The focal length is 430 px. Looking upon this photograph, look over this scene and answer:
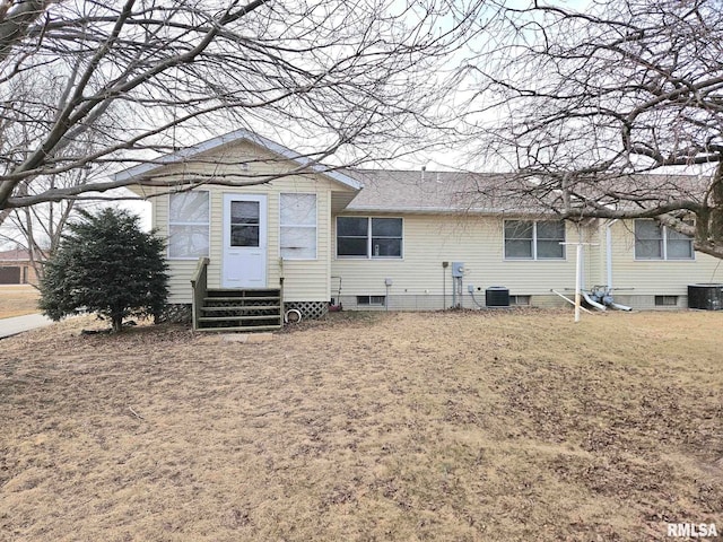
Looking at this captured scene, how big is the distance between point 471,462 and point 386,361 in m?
2.80

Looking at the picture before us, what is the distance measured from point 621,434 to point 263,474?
10.2 ft

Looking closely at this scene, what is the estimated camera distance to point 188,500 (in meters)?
2.71

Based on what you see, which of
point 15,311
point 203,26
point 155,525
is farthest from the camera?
point 15,311

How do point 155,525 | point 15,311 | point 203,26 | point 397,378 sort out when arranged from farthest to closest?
point 15,311 → point 397,378 → point 203,26 → point 155,525

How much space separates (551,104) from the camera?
403cm

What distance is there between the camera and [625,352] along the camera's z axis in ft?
22.3

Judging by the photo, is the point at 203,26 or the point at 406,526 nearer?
the point at 406,526

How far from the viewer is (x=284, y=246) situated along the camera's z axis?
1003cm

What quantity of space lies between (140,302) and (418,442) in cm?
688

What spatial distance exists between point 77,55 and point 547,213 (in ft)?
18.0

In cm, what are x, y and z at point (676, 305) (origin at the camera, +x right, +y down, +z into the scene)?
(980, 107, 1355)

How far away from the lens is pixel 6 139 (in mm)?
5195

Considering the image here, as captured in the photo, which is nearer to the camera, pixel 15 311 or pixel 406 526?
pixel 406 526

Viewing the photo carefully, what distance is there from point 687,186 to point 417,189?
9161 millimetres

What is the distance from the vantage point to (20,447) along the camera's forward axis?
3.46m

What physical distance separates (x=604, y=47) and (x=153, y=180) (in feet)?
13.6

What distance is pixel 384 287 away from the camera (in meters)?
12.8

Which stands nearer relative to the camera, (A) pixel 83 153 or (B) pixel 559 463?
(B) pixel 559 463

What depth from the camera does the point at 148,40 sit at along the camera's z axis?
12.8 ft

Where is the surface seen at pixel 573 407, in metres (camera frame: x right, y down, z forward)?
(2.22, 1.43, 4.55)

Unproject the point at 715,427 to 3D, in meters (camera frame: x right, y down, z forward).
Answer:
(3.25, 1.43, 3.98)

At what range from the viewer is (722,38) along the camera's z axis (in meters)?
2.77
